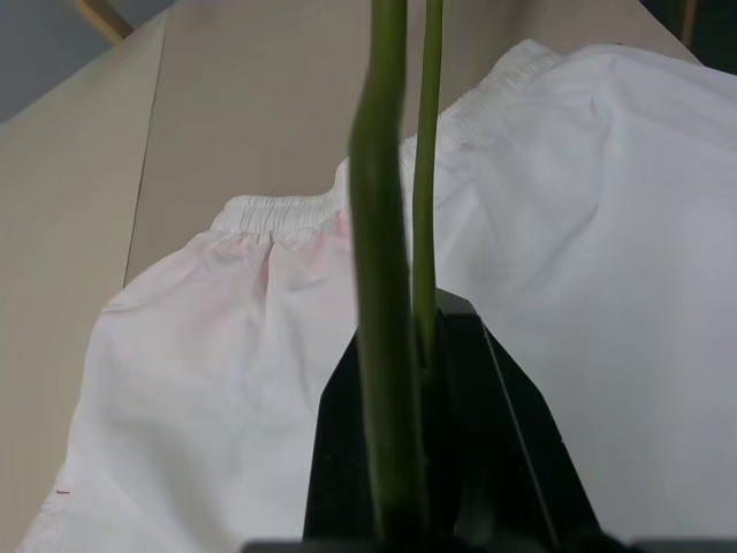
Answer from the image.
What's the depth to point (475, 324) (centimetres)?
7.4 cm
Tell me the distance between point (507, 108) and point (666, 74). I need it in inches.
2.7 in
